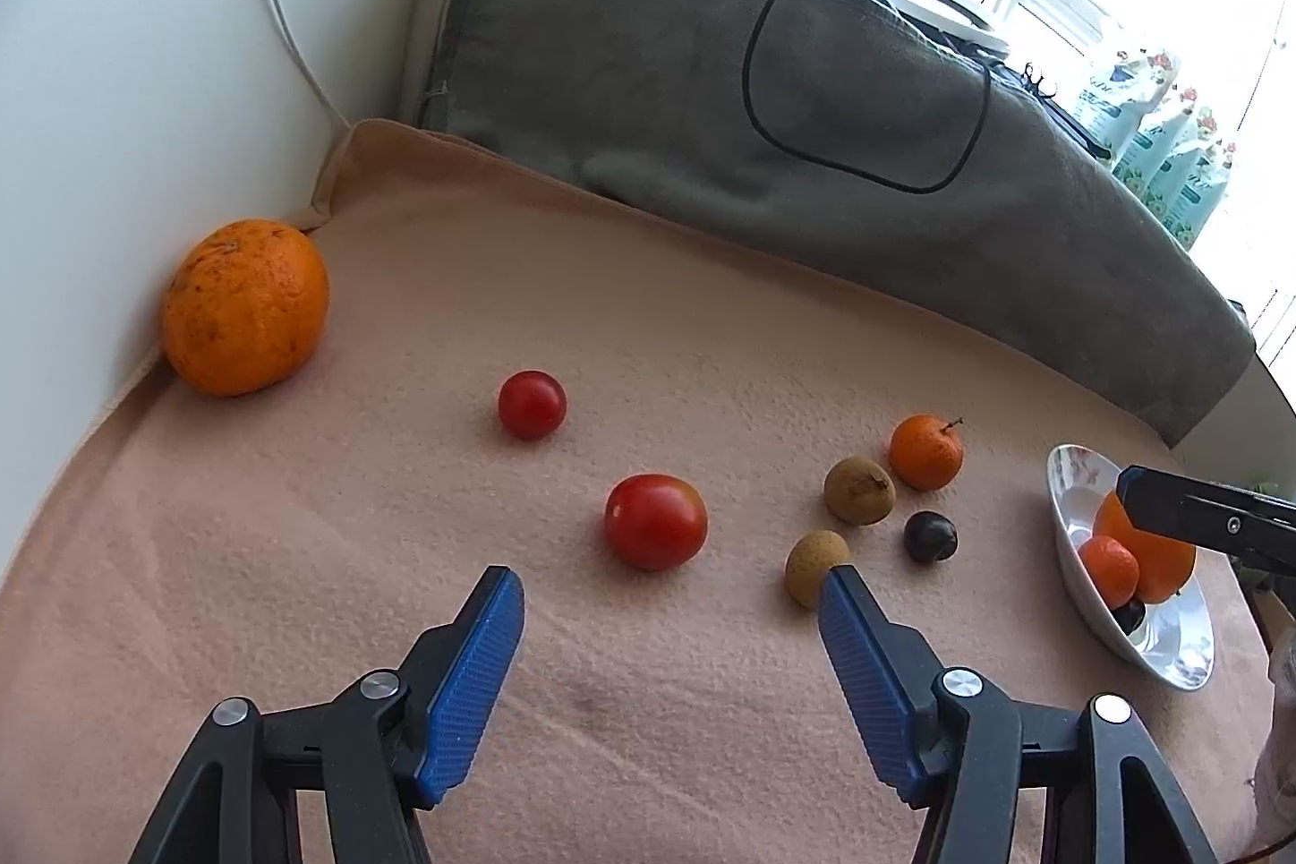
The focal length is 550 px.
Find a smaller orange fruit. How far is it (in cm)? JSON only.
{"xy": [928, 452], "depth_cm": 23.4}
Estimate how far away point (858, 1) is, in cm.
22.2
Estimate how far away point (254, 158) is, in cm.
17.3
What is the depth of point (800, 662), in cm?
16.6
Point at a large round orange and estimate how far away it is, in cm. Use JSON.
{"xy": [246, 303], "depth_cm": 14.0}
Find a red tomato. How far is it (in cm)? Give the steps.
Position in the image: (654, 521)
Endpoints: (604, 522), (707, 522)
Size in pixels = 707 - 604 = 103 px
Real size ≈ 3.2 cm
Distance from the camera = focal length × real size / size in pixels = 550 × 3.2 / 103 = 17.1 cm
